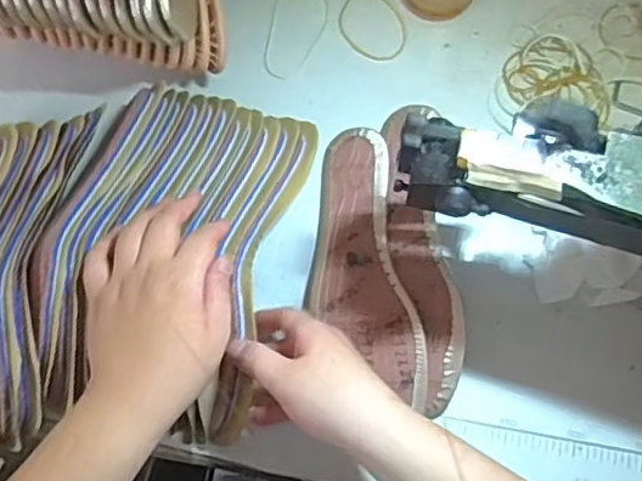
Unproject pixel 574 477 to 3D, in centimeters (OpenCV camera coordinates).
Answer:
(18.3, 17.1, 49.8)

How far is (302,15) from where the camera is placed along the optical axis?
1.994 ft

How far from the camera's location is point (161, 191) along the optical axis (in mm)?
522

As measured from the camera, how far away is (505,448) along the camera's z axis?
0.512m

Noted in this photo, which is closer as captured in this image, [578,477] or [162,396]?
[162,396]

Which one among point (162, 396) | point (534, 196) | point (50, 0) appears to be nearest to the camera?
point (534, 196)

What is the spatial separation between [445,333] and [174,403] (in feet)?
0.639

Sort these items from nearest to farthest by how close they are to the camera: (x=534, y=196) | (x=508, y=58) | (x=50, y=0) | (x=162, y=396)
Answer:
(x=534, y=196)
(x=162, y=396)
(x=50, y=0)
(x=508, y=58)

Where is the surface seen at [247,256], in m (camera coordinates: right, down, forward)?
(-0.052, 0.011, 0.509)

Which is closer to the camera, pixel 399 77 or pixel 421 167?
pixel 421 167

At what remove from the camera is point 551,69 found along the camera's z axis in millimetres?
574

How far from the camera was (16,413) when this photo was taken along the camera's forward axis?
0.495 meters

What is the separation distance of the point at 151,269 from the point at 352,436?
6.36 inches

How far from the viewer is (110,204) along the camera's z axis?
1.688 ft

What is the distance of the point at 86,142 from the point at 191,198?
0.112 meters

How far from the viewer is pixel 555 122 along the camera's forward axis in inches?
14.36

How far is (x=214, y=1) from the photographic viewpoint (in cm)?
54.6

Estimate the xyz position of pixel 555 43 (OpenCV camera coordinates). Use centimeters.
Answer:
(19.9, -16.8, 58.0)

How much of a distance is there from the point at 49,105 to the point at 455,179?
39.0 cm

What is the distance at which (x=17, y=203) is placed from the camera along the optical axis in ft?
1.726

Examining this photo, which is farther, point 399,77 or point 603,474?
point 399,77

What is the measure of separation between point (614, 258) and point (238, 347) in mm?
288

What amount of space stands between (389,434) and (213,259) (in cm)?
16.4
